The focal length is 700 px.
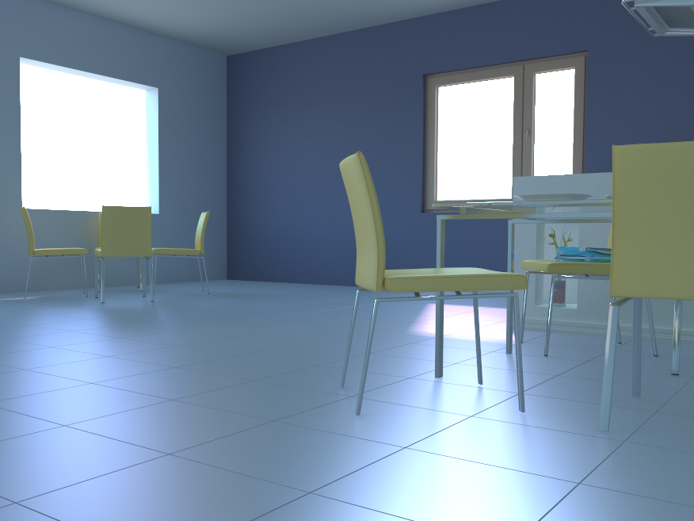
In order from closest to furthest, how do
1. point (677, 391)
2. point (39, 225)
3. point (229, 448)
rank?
point (229, 448) → point (677, 391) → point (39, 225)

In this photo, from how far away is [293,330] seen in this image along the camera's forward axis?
3605mm

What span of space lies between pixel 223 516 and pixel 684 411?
1.38m

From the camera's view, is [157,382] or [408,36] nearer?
[157,382]

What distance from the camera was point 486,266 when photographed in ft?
20.2

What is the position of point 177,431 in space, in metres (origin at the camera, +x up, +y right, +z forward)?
(-0.42, -0.41, 1.70)

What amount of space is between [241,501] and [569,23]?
541cm

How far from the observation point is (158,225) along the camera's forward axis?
712 centimetres

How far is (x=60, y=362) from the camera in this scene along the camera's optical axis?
2613 millimetres

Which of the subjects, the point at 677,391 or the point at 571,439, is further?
the point at 677,391

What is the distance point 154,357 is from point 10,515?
1.59 m

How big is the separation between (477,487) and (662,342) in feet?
7.48

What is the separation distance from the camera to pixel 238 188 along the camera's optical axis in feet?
25.6

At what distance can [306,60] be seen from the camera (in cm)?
724

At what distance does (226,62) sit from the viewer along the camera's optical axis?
7866 mm

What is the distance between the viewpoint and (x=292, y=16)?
6.46 metres

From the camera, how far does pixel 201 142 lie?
7.59m

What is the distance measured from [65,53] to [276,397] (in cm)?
524

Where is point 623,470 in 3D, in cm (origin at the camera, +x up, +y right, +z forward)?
(-43, 57, 145)

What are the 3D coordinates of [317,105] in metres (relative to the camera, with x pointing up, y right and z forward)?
(1.57, -0.30, 7.17)

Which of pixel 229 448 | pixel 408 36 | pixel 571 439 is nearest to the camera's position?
pixel 229 448

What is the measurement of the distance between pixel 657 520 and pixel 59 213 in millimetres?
5943

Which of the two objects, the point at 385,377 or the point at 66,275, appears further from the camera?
the point at 66,275
